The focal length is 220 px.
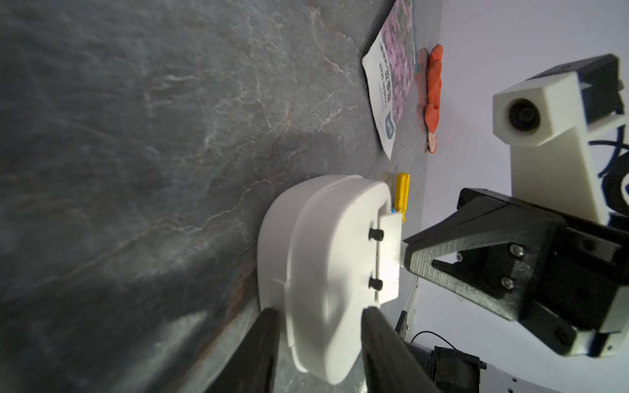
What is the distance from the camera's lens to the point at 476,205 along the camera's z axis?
0.138 meters

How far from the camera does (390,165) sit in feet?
0.915

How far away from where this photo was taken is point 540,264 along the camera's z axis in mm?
117

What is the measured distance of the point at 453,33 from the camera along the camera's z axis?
0.549m

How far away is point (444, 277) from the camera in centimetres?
12.7

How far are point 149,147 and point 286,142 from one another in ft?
0.197

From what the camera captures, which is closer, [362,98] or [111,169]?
[111,169]

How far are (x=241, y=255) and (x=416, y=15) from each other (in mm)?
380

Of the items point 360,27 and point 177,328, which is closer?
point 177,328

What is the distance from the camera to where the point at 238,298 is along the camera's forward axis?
0.319 ft

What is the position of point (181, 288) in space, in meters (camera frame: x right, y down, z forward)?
(-0.047, 0.031, 0.076)

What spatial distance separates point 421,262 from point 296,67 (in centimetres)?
12.0

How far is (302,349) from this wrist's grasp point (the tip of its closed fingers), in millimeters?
13

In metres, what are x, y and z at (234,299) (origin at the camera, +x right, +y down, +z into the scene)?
(-0.036, 0.043, 0.095)

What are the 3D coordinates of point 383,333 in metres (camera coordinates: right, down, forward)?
(0.023, 0.045, 0.076)

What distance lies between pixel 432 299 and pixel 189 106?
2.673 ft

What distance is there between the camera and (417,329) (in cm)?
72.7

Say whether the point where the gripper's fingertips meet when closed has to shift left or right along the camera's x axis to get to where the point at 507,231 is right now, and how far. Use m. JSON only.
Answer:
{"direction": "right", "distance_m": 0.101}

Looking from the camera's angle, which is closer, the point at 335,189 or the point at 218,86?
the point at 218,86

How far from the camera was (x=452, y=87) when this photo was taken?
561 millimetres

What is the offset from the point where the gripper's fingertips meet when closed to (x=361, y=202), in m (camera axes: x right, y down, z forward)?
(0.019, -0.047, 0.003)

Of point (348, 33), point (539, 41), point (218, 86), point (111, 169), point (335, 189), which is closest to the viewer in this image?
point (111, 169)

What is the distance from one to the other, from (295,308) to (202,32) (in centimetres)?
9.9

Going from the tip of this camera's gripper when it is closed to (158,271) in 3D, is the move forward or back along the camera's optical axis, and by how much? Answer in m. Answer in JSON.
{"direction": "back", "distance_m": 0.026}

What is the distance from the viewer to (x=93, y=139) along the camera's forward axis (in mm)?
54

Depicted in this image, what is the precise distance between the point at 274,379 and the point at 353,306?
42 millimetres

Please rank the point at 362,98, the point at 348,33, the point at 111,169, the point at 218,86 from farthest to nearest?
1. the point at 362,98
2. the point at 348,33
3. the point at 218,86
4. the point at 111,169
